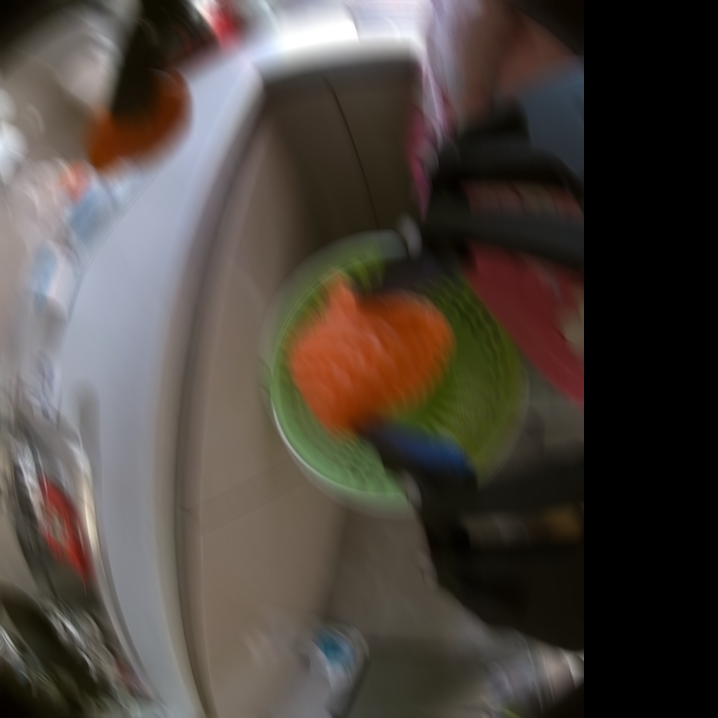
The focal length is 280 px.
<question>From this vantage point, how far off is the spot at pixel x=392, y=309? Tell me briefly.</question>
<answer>11.0 cm from the camera.</answer>
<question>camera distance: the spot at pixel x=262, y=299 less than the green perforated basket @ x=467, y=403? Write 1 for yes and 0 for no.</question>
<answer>1</answer>
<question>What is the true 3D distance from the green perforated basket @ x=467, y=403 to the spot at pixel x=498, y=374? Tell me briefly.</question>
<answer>Looks like 11.0 cm.</answer>
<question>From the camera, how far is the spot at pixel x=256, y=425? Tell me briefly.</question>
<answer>28.6 cm, roughly.</answer>
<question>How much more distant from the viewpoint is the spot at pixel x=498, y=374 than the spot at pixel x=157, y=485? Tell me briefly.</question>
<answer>Looks like 8.7 cm.</answer>
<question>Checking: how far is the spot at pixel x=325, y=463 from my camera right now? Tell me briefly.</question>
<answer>About 27.7 cm.</answer>
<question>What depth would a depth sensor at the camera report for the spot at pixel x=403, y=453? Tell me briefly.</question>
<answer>I'd say 8.0 cm.</answer>
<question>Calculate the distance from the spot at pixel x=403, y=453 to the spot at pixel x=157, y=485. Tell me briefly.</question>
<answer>15.0 cm</answer>
